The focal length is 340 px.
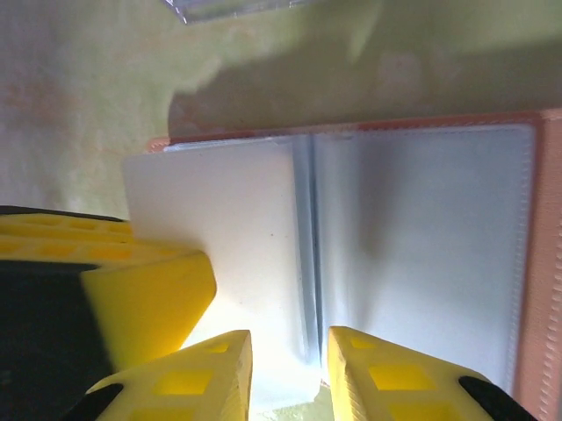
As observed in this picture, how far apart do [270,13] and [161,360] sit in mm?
118

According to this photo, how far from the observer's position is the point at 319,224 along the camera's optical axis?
117 mm

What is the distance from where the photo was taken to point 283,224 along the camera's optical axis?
0.111 m

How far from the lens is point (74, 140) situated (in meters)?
0.204

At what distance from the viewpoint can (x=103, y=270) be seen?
0.239 feet

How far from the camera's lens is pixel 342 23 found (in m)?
0.111

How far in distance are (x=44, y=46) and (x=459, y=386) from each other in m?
0.257

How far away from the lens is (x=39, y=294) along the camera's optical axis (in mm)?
67

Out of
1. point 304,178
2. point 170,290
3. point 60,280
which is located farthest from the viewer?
point 304,178

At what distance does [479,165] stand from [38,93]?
249mm

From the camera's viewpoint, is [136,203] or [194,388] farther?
[136,203]

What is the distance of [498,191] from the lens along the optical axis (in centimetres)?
9.0

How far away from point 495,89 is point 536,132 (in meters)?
0.016

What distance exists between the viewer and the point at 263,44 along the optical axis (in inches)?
5.01

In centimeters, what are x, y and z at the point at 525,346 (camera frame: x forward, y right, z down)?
(9.6, 6.9, 3.8)

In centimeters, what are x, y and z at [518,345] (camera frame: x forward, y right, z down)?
(9.6, 6.7, 3.8)

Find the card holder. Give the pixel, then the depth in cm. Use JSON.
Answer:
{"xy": [421, 246], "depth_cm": 10.2}

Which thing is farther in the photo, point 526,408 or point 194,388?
point 526,408
